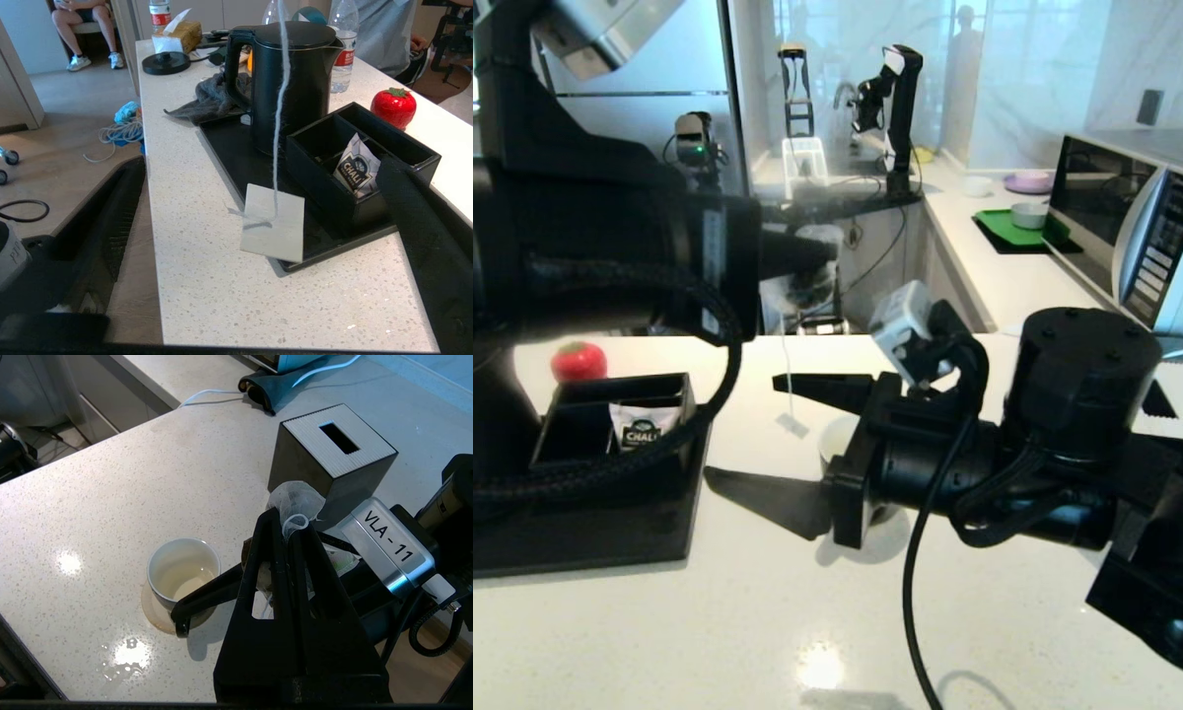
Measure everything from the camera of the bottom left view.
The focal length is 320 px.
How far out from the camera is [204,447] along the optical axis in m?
0.65

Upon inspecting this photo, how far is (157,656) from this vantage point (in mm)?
429

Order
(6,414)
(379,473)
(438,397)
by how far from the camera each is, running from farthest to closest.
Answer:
(6,414), (438,397), (379,473)

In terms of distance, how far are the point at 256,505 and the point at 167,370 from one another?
0.47 m

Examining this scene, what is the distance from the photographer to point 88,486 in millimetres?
579

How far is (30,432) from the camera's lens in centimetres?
148.0

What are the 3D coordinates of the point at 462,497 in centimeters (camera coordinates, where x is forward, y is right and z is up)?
(18.2, 13.3, 2.1)

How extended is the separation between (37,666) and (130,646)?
104mm

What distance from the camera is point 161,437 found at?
0.66m

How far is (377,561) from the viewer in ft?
0.60

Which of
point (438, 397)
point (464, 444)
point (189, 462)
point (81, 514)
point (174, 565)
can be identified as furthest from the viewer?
point (438, 397)

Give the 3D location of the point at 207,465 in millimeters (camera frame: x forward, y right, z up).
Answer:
(627, -56, 130)

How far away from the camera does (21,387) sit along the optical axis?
1.46 metres

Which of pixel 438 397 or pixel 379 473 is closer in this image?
pixel 379 473

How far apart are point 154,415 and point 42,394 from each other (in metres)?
1.02

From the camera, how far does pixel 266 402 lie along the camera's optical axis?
2.281ft

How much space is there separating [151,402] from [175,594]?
584 mm

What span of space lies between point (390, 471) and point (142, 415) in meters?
0.69

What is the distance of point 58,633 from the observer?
437 millimetres

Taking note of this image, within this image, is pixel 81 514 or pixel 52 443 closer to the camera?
pixel 81 514

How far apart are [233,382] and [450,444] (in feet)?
1.80

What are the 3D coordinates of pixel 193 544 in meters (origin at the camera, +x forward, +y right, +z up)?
(0.423, -0.056, -0.015)

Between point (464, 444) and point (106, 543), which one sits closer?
point (106, 543)
